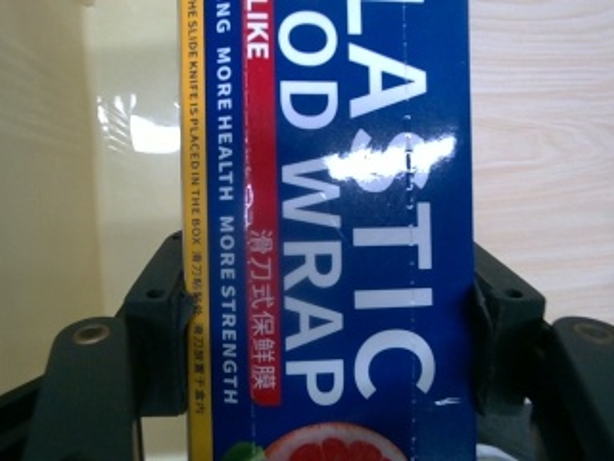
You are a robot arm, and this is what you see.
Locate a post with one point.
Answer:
There isn't a post in this view.
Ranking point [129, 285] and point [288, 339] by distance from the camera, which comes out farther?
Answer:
Of the two, point [129, 285] and point [288, 339], the farther is point [129, 285].
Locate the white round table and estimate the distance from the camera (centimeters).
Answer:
I'd need a view that shows the white round table, and this one doesn't.
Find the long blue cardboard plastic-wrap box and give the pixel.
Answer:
[346, 231]
